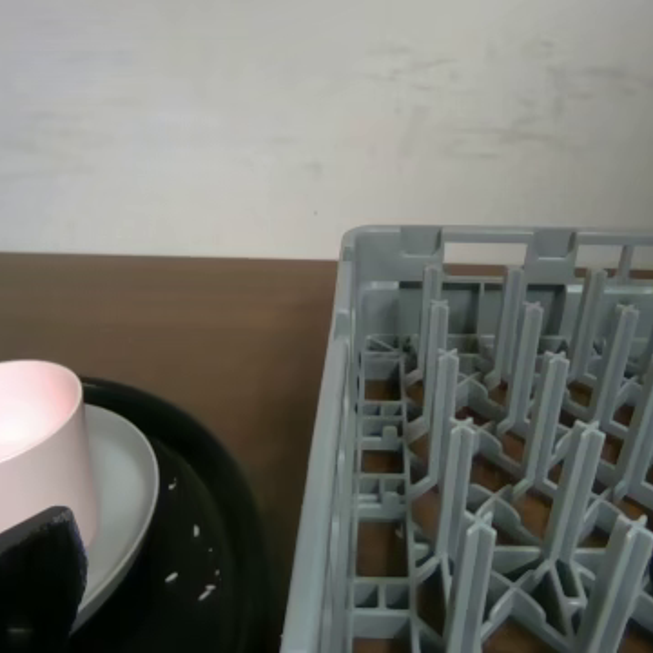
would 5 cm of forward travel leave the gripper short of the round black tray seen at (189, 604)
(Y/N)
Y

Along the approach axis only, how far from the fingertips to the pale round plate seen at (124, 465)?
0.201 m

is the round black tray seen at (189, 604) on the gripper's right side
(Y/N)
N

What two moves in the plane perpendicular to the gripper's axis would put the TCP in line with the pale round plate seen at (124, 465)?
left 0.137 m, then down 0.142 m

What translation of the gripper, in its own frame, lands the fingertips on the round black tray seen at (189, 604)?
left 0.077 m, then down 0.152 m, then forward 0.115 m

